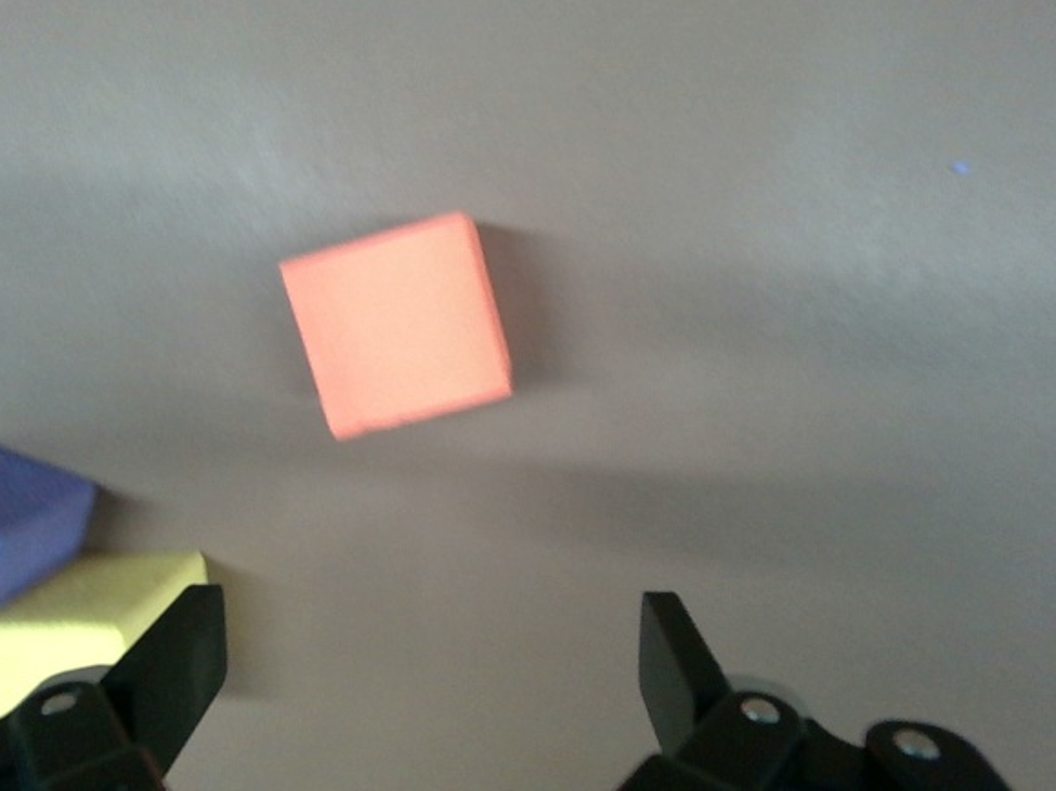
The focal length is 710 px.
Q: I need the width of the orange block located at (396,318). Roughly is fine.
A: I'd say 6 cm.
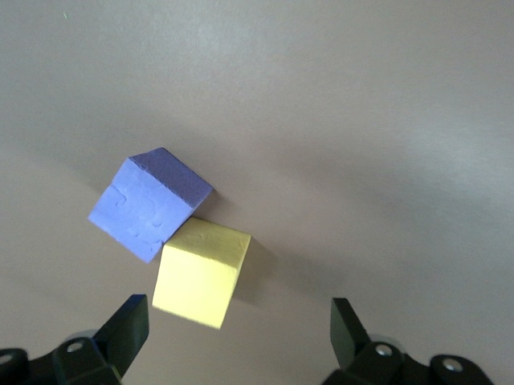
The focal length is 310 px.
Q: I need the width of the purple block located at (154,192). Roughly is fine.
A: I'd say 6 cm.
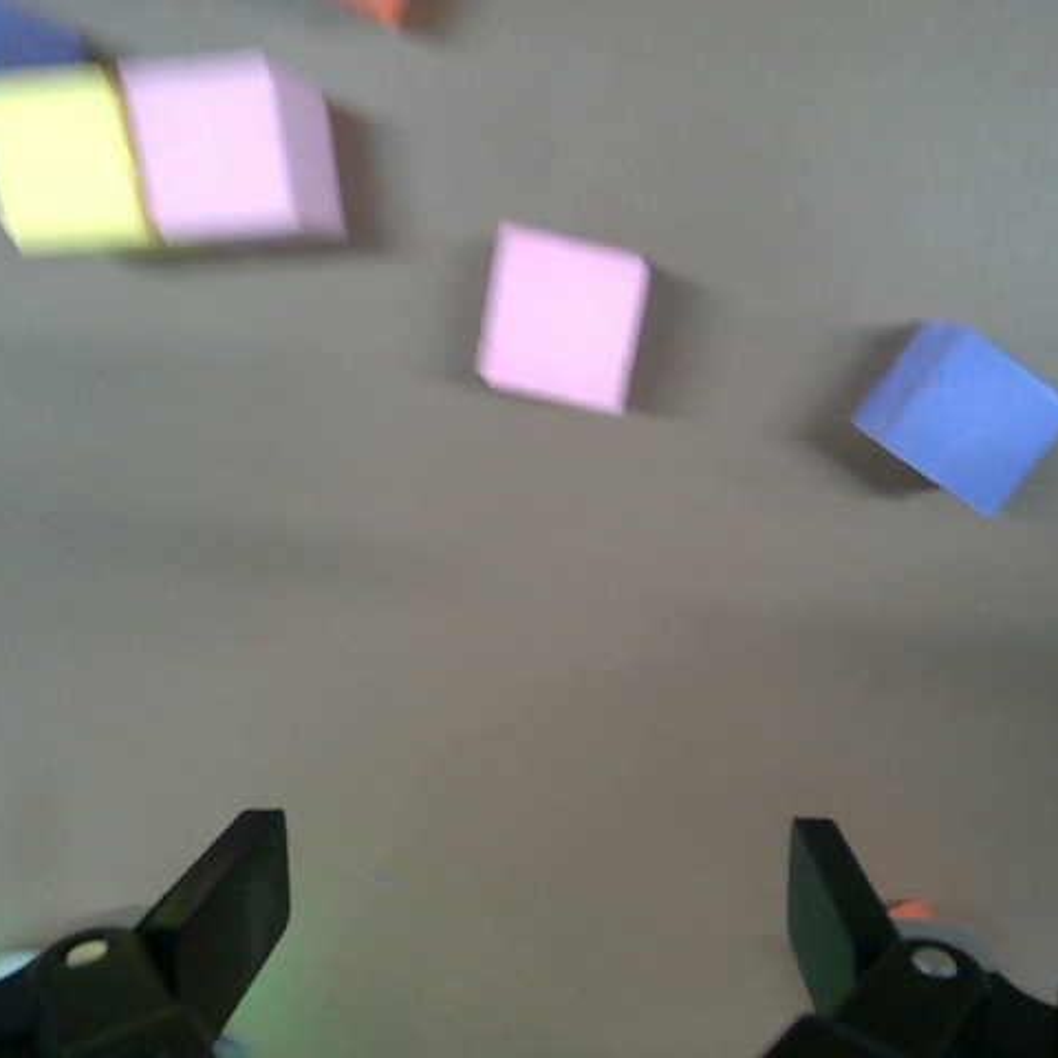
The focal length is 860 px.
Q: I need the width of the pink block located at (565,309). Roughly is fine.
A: I'd say 6 cm.
